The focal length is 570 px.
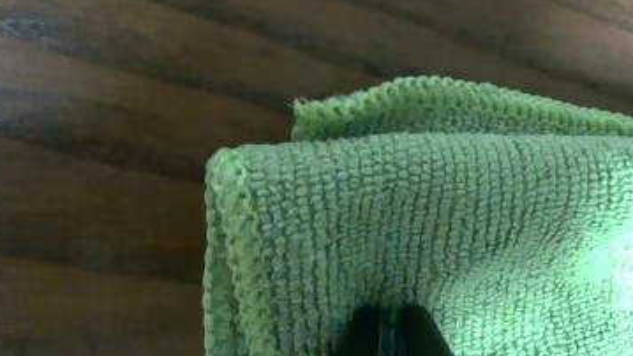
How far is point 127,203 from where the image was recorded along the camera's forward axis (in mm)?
86

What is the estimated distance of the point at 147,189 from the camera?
86 millimetres

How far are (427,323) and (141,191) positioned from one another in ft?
0.150

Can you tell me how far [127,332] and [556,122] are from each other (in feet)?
0.260

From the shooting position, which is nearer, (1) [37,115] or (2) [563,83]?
(1) [37,115]

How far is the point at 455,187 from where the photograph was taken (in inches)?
3.49

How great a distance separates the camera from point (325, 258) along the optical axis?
0.087 meters

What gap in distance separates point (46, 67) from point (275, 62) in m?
0.031

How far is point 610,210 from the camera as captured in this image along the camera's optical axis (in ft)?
0.316

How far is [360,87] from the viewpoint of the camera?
9.2 cm

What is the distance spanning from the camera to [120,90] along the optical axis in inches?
3.25

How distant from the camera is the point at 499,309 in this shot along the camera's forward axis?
0.322 ft

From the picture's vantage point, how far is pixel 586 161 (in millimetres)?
93

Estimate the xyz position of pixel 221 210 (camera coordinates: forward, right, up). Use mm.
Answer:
(85, -13, -4)

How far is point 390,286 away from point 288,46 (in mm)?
41

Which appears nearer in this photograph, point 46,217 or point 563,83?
point 46,217

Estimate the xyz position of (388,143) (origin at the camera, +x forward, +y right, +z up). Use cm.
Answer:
(8.8, 1.1, 0.5)

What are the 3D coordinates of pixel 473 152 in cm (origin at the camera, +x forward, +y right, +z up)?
(9.0, 2.5, 0.4)
